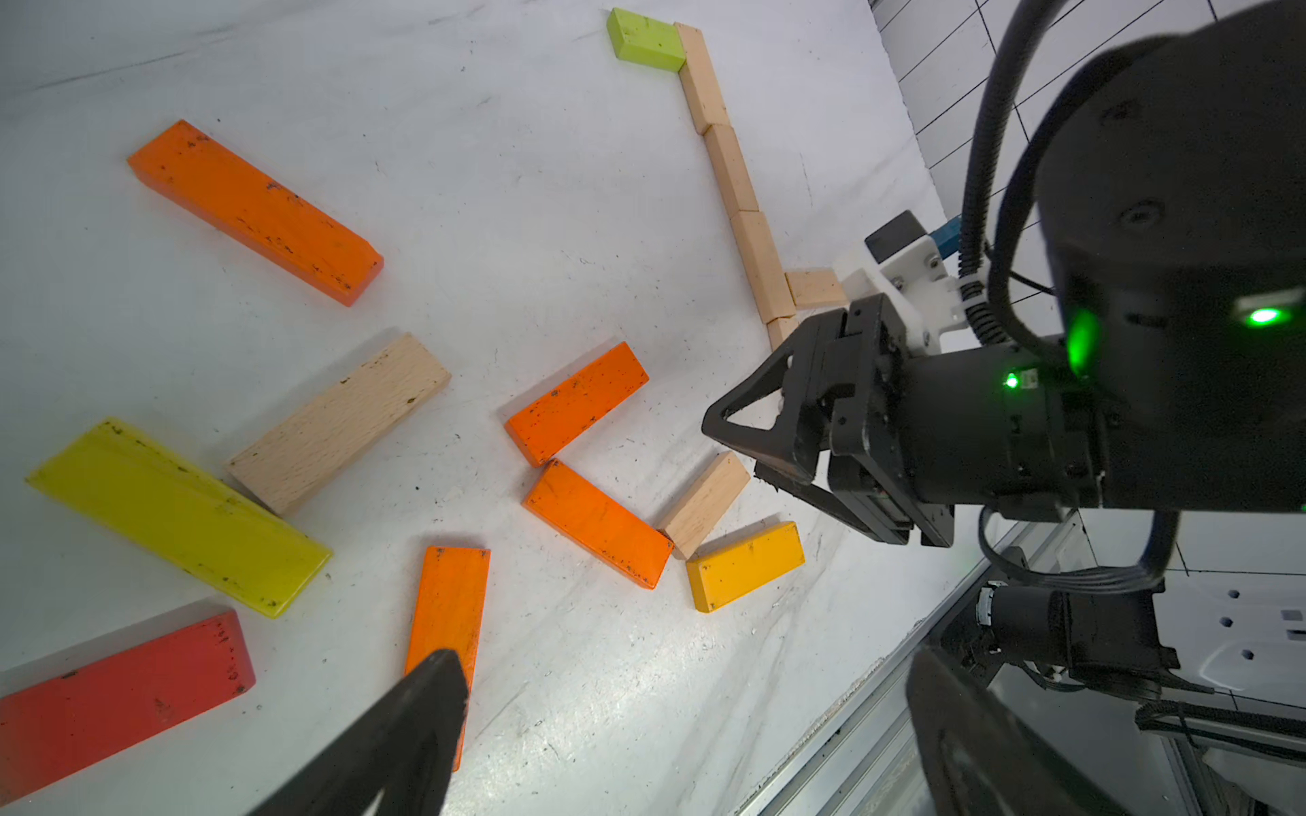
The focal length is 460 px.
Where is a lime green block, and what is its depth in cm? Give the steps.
Pixel: (646, 41)
Edges: (608, 30), (684, 52)
Size in pixels = sqrt((684 - 608)**2 + (52 - 30)**2) = 79 px
Actual size ~ 6.4 cm
Distance from the camera = focal length * actual size / size in pixels = 460 * 6.4 / 79 = 37.3 cm
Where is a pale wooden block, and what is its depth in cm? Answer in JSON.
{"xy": [332, 429], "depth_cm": 20.5}
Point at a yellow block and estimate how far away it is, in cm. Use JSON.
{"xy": [206, 519], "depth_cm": 17.7}
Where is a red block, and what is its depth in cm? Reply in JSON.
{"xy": [183, 667], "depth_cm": 16.7}
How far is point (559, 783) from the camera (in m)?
0.234
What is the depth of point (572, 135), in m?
0.324
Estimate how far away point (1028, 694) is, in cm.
47.0
